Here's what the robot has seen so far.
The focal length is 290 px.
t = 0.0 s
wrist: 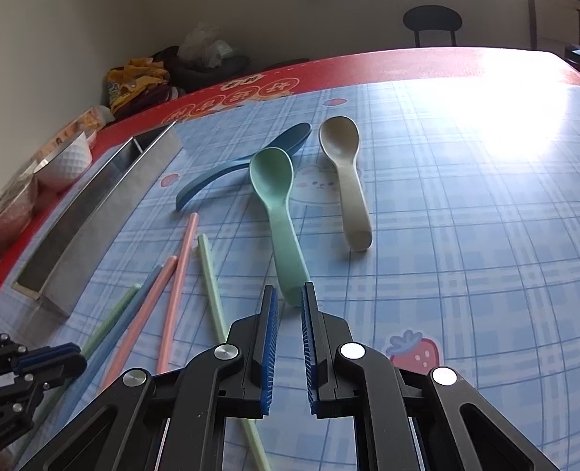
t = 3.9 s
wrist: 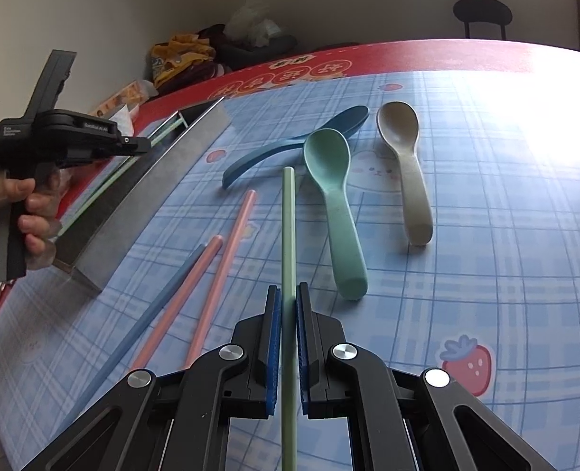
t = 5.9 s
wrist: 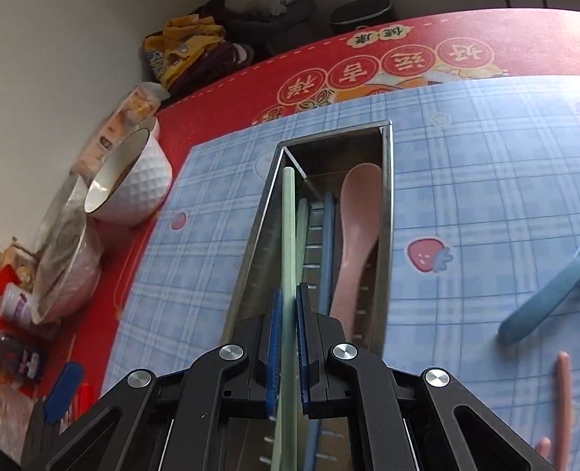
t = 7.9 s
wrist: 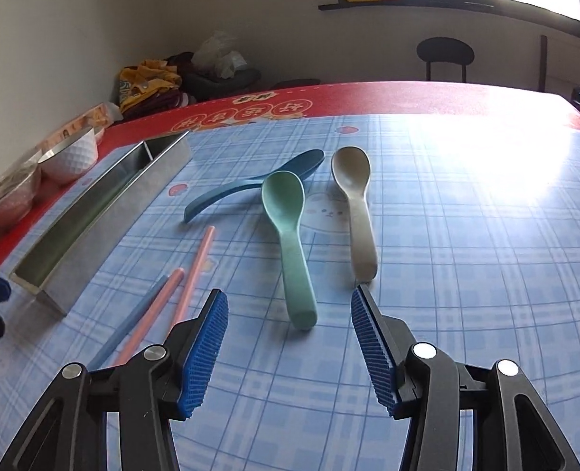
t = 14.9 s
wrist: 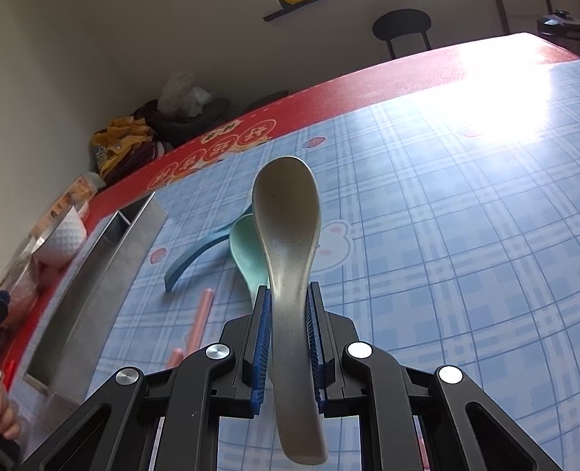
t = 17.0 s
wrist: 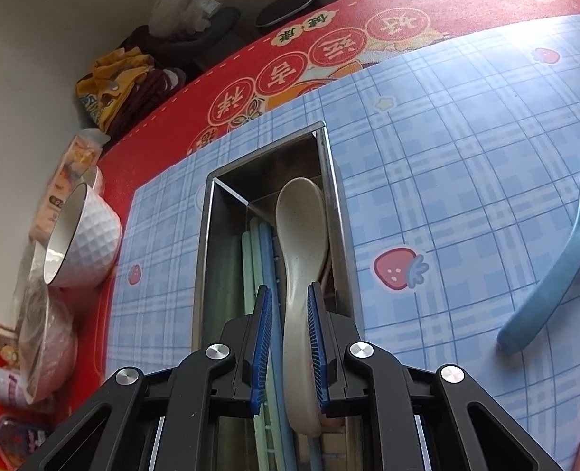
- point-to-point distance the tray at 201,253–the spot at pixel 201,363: 112 mm
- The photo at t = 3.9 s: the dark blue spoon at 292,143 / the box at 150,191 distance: 144 mm
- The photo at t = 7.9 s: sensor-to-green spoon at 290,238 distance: 194 mm
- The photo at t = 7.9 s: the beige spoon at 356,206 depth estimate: 206 mm
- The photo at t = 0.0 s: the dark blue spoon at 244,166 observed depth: 257 mm
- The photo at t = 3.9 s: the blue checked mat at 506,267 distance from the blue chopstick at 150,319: 222 mm
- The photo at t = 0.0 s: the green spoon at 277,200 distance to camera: 205 mm
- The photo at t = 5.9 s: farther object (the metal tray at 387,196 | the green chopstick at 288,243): The metal tray
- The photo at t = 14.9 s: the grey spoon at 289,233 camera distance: 139 mm
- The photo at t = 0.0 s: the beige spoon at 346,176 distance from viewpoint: 193 mm
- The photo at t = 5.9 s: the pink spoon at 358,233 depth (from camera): 190 mm
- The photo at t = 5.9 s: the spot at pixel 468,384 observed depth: 124 mm
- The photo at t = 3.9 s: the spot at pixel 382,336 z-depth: 128 mm
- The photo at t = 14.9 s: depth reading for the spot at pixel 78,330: 208 mm
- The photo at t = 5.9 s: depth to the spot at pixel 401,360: 150 mm
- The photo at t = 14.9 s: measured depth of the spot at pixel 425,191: 198 mm
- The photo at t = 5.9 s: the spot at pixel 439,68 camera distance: 252 mm
